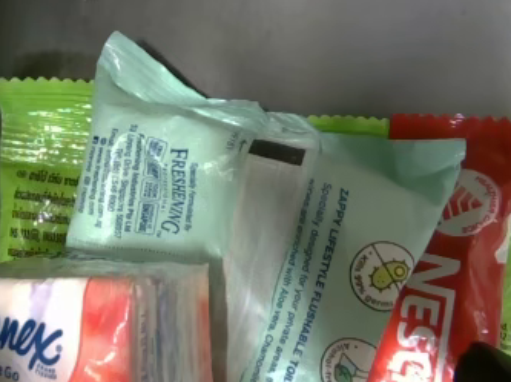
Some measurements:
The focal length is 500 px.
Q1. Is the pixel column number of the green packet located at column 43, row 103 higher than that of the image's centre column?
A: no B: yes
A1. A

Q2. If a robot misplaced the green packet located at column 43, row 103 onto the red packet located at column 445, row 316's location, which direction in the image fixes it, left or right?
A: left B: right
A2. A

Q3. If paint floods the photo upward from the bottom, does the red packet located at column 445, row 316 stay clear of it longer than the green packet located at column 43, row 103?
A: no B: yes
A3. A

